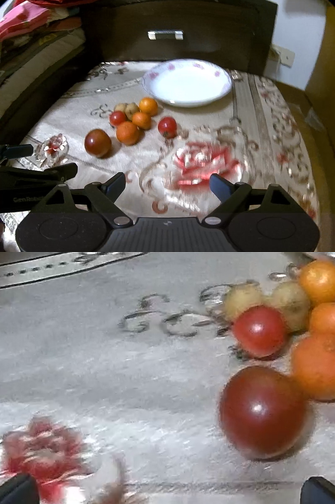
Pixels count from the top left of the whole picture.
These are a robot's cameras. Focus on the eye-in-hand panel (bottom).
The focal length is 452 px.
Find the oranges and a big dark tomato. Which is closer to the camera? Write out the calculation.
Oranges: at (322, 365), depth ≈ 21.8 cm
Big dark tomato: at (262, 412), depth ≈ 19.1 cm
Comparison: 19.1 < 21.8
Closer: big dark tomato
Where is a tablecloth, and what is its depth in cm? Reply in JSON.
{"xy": [69, 380], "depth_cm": 25.2}
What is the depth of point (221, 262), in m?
0.32
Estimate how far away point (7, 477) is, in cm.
21.0
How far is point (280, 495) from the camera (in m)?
0.20
